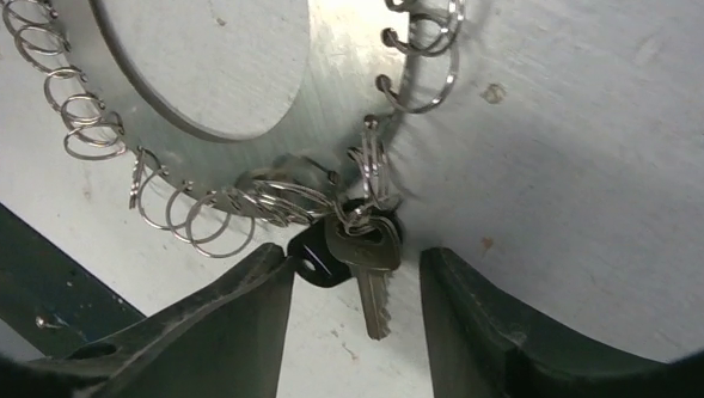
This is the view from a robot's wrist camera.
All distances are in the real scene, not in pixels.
I'm wondering how far point (199,7) is from point (37,269).
9.2 inches

Could you estimate how far point (37,269) is from the camera?
12.2 inches

Relative to the camera, is point (346,307) farther off than point (582,201)?
Yes

How far does the camera sit from point (653,11)?
3.7 inches

what's the gap in depth from point (450,61) to point (240,153)
2.0 inches

In this picture, how far from the camera is point (199,7)?
5.9 inches

